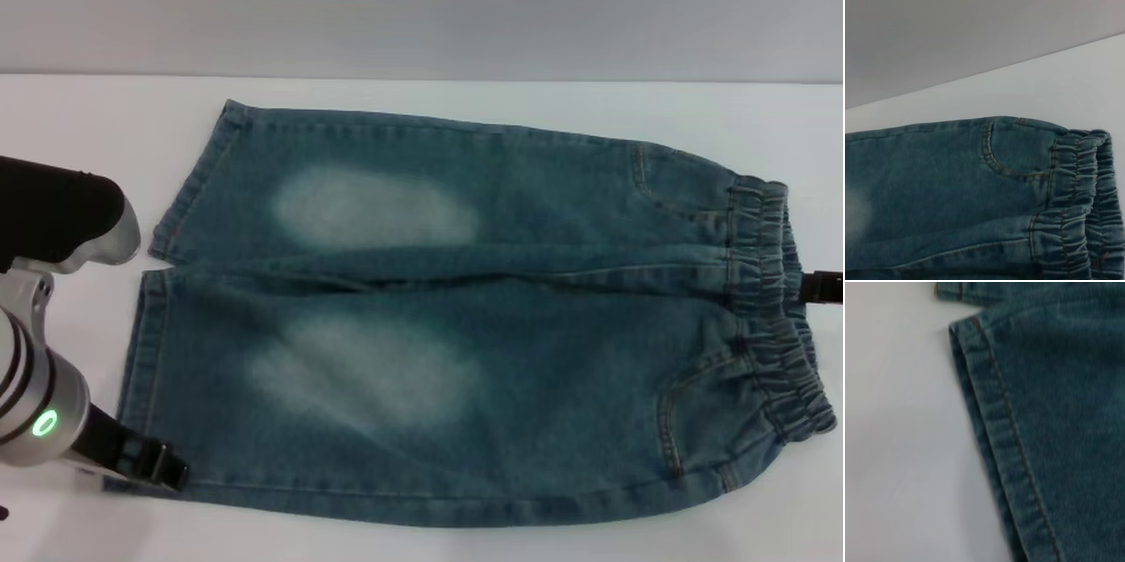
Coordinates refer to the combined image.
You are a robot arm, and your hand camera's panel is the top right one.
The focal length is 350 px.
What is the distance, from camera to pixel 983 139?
1.249 ft

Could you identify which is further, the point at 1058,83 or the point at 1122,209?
the point at 1058,83

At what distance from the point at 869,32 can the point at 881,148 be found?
0.14 meters

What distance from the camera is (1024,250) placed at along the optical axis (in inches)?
10.96

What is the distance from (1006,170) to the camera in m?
0.35

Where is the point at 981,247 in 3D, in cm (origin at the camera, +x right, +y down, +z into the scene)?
(-0.3, 8.8, 29.1)

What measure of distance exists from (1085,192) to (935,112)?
232 mm

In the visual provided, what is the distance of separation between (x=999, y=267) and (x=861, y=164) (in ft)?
0.76

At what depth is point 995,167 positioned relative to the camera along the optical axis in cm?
35.7

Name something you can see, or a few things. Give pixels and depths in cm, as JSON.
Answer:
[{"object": "elastic waistband", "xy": [1078, 198], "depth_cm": 29.4}]

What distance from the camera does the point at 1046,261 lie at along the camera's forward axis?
0.892 feet

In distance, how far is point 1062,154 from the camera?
324 millimetres

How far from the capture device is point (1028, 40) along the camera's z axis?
42.7 cm

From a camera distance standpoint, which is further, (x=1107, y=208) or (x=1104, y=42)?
(x=1104, y=42)

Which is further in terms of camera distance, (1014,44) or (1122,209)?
(1014,44)

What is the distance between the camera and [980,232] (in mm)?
293

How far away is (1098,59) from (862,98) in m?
0.32

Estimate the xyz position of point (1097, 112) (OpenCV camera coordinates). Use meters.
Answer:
(0.117, -0.029, 0.361)
